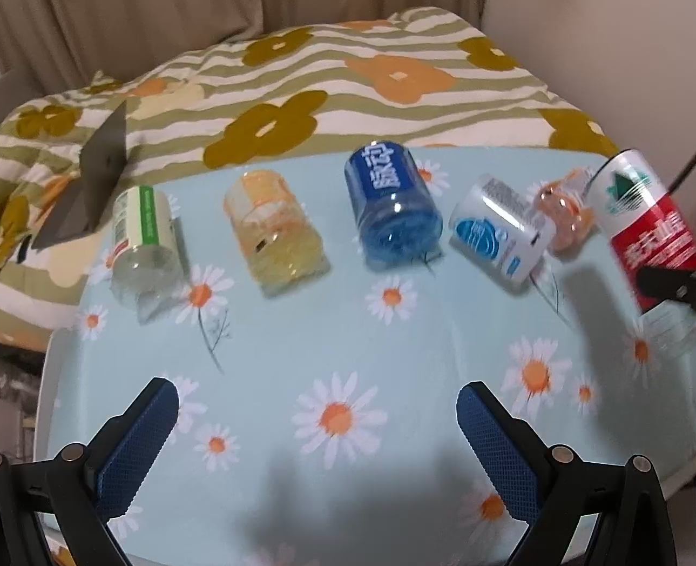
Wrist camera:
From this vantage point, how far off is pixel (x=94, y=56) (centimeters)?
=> 91.1 centimeters.
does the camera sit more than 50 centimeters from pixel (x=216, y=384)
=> No.
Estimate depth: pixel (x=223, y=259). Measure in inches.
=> 11.1 inches.
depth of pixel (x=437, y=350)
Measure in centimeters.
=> 23.4 centimeters.
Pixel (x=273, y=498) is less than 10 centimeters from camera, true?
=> No.
